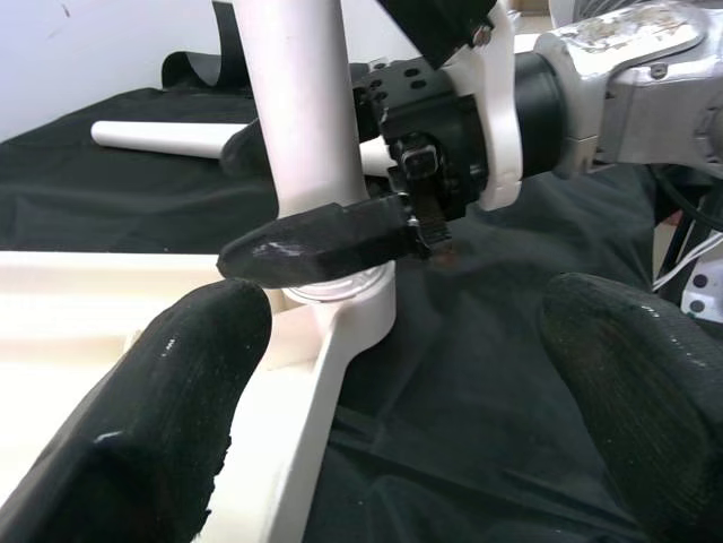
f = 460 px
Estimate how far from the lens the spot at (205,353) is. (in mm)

70 millimeters

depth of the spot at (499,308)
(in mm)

246 millimeters

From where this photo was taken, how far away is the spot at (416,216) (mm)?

152 millimeters

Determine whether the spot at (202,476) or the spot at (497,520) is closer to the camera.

the spot at (202,476)

